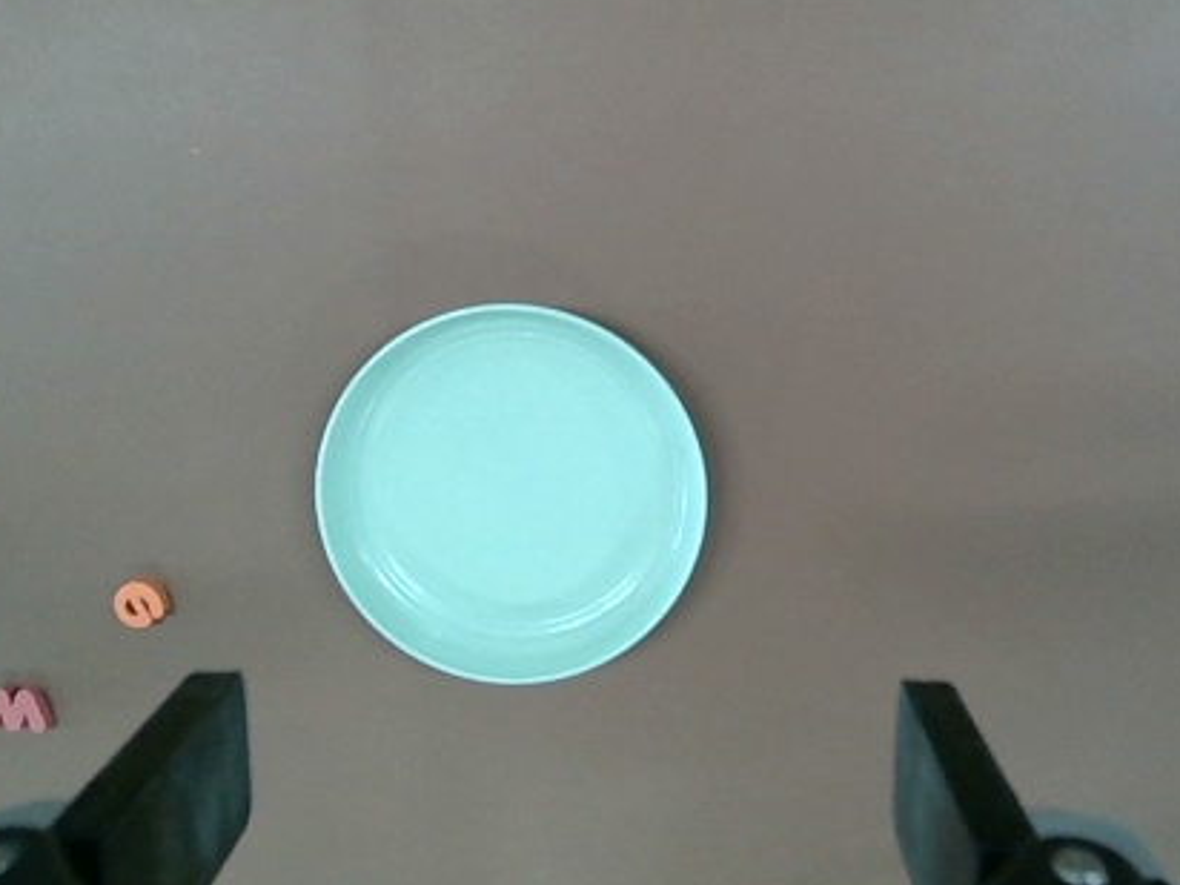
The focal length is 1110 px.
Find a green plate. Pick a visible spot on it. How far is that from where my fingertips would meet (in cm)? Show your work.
Where the fingertips would meet: pixel (581, 706), depth ≈ 16.4 cm
Green plate: pixel (514, 496), depth ≈ 58.1 cm
Ahead = object depth - fingertip depth = 58.1 - 16.4 = 41.7 cm
Right of the fingertips ≈ -6.3 cm
Down from the fingertips ≈ 4.2 cm
Total distance = sqrt(ahead^2 + right^2 + down^2) = sqrt(41.7^2 + (-6.3)^2 + 4.2^2) = 42.4 cm
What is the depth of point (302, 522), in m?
0.589
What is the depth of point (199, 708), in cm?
13.5
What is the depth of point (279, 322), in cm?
57.6
